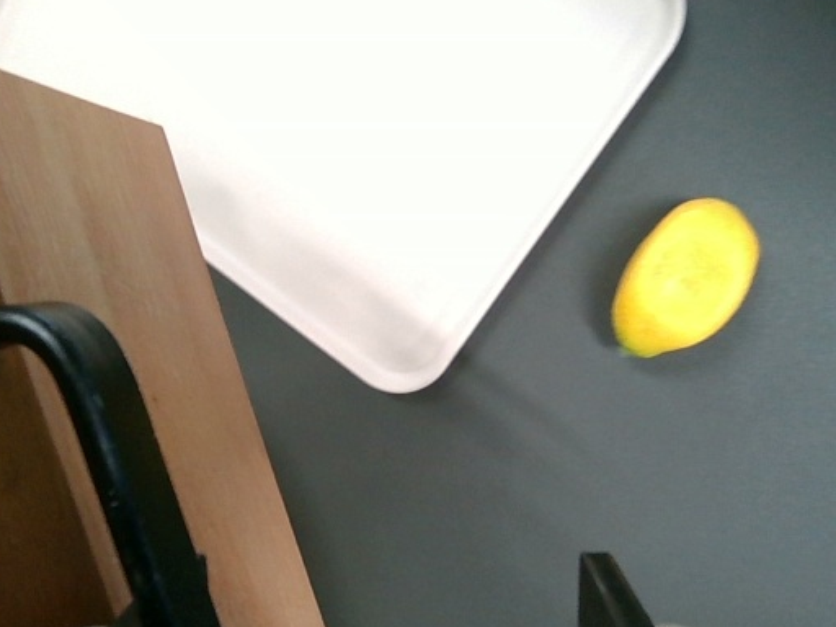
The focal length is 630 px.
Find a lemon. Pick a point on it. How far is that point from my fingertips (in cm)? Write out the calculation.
Where the fingertips would meet: at (387, 564), depth ≈ 15.5 cm
Lemon: at (684, 276), depth ≈ 30.2 cm
Ahead = object depth − fingertip depth = 30.2 − 15.5 = 14.7 cm
Right of the fingertips ≈ 13.4 cm
Down from the fingertips ≈ -8.8 cm
Total distance = √(ahead² + right² + down²) = √(14.7² + 13.4² + (-8.8)²) = 21.8 cm
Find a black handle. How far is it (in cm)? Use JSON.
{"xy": [108, 448], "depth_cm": 11.0}
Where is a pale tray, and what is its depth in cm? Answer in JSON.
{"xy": [338, 118], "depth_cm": 36.3}
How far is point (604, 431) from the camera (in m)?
0.363
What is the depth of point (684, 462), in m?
0.356
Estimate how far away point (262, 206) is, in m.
0.381
